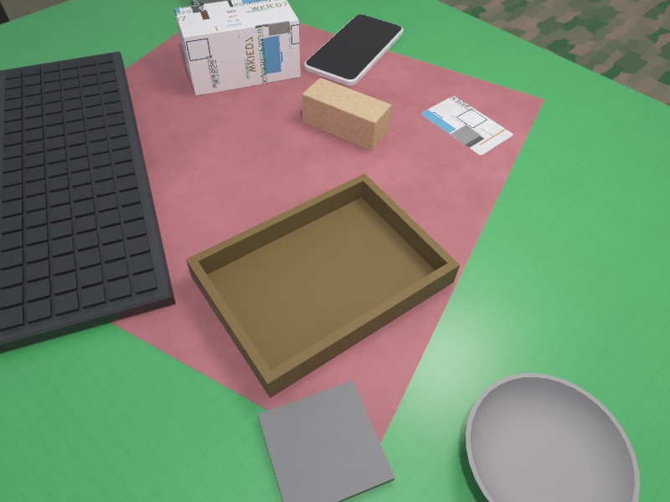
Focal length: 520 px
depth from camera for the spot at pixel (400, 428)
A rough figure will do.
0.35 metres
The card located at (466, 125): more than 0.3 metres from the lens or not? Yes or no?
Yes
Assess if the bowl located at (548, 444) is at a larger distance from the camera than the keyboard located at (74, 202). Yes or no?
No
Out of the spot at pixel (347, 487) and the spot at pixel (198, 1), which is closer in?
The spot at pixel (347, 487)
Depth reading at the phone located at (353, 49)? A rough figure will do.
0.62 metres
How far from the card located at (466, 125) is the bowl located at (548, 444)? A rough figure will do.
0.34 metres
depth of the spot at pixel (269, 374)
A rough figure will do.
0.34 metres
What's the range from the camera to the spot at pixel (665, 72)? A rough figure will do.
1.88 metres
